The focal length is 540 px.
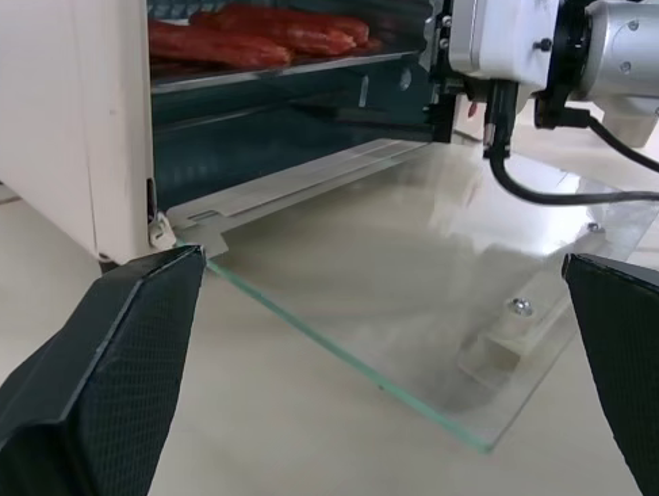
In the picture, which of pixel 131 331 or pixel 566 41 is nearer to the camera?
pixel 131 331

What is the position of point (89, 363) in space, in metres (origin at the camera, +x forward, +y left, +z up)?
(0.061, 0.027, -0.013)

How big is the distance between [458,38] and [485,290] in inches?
5.05

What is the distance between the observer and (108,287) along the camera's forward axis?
0.245 feet

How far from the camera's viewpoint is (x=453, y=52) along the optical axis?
0.223 m

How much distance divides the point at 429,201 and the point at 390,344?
152 mm

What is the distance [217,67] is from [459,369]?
0.618ft

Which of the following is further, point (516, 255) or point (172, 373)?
point (516, 255)

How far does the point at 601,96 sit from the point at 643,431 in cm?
22.2

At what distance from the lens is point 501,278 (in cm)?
29.0

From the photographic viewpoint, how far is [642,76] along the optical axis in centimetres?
23.9

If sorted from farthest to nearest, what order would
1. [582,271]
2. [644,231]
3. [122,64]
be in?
1. [644,231]
2. [122,64]
3. [582,271]

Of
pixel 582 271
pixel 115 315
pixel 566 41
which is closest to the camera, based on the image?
pixel 115 315

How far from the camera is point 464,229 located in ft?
1.097

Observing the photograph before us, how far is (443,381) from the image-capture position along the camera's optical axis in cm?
22.0

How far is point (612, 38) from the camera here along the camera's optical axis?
9.16 inches

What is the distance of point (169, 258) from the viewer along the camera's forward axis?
8.7 cm

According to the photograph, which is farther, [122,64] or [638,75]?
[638,75]

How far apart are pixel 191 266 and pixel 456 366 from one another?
0.538 ft

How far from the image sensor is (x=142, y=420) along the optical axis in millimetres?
72

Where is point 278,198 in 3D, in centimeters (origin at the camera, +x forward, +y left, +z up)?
(23.9, 2.3, 2.2)

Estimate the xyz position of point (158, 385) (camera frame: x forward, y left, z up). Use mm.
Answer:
(77, 24, -20)

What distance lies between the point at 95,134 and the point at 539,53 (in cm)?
18.5
